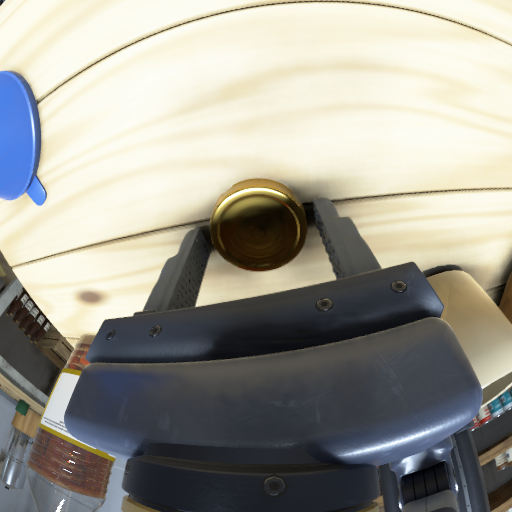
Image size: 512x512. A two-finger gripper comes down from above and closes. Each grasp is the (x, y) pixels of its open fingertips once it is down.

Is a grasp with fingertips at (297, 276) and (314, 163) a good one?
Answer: No

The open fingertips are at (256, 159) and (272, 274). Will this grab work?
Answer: Yes

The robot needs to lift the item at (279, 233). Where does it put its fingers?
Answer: [[256, 274], [262, 159]]

